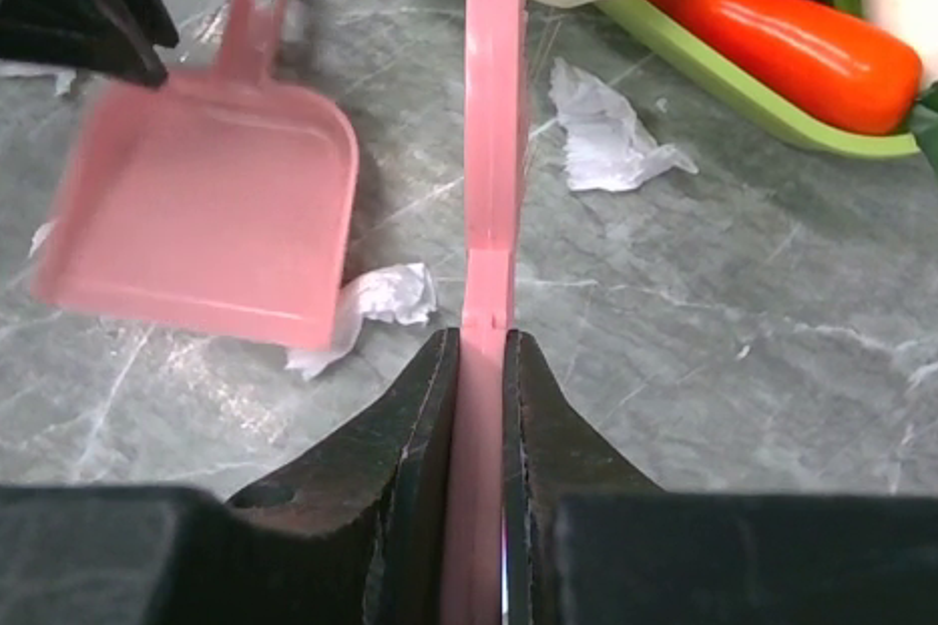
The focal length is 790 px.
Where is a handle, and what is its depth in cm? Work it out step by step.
Position in the image: (252, 35)
Edges: (229, 3), (283, 17)
Apparent span = √((283 - 229)² + (17 - 3)²) = 56 px
Real span ≈ 3.1 cm
Distance = focal length × real span / apparent span = 790 × 3.1 / 56 = 43.7 cm
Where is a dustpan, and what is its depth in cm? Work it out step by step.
Position in the image: (203, 205)
Edges: (93, 111), (356, 156)
Apparent span = √((356 - 93)² + (156 - 111)²) = 267 px
Real span ≈ 14.7 cm
Distance = focal length × real span / apparent span = 790 × 14.7 / 267 = 43.5 cm
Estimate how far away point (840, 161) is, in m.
0.416
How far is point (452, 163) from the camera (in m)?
0.421
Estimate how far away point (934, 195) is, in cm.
41.3
